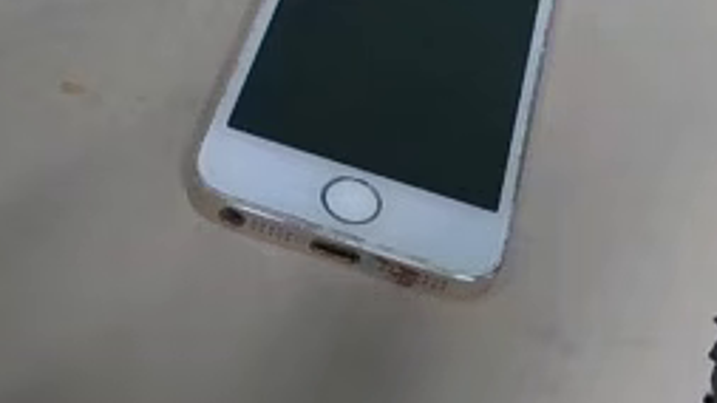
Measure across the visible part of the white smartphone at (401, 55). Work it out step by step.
Real size ≈ 5.6 cm
Edge pixels: (258, 8), (532, 99)
Apparent size = √((532 - 258)² + (99 - 8)²) = 289 px
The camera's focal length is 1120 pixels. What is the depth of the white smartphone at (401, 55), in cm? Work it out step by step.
Distance from the camera = focal length · real size / apparent size = 1120 · 5.6 / 289 = 21.7 cm
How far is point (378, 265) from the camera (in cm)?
19.0
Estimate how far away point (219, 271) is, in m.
0.187
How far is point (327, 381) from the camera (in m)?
0.176
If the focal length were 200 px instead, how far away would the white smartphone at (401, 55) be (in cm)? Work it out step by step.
Distance from the camera = focal length · real size / apparent size = 200 · 5.6 / 289 = 3.9 cm
